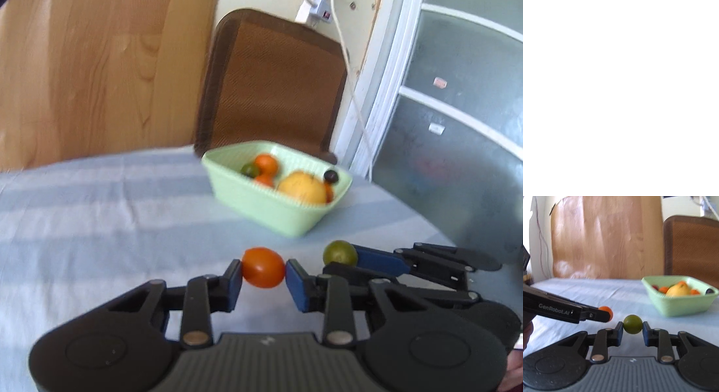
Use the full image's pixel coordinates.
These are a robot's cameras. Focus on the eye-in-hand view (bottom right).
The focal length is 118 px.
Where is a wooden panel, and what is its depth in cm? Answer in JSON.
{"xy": [607, 240], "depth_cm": 53.3}
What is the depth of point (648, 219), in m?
0.431
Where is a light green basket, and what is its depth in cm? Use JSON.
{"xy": [678, 307], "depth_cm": 22.0}
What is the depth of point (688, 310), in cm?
23.1
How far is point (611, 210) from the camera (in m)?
0.459
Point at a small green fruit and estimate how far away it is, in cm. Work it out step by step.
Location: (633, 324)
Endpoints: (632, 314), (632, 334)
Apparent size = 334 - 314 = 20 px
Actual size ≈ 2.4 cm
Distance from the camera = focal length × actual size / apparent size = 118 × 2.4 / 20 = 14.2 cm
